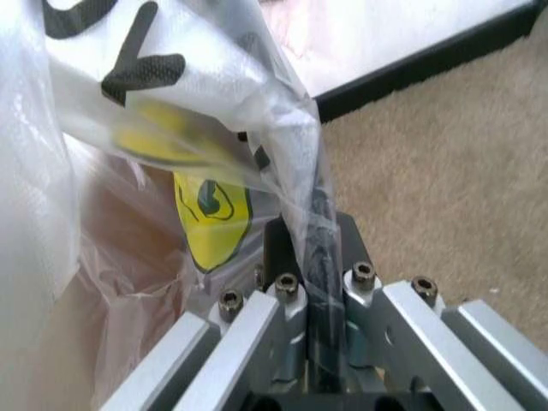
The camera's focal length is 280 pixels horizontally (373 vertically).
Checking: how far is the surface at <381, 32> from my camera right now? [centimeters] 43.6
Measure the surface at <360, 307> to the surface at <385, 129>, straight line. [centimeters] 45.4
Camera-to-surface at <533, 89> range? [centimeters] 44.2
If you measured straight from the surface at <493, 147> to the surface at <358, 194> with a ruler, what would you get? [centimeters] 20.9
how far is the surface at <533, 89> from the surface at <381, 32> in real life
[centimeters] 25.7
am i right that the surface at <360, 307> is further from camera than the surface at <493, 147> no
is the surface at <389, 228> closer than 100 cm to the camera yes
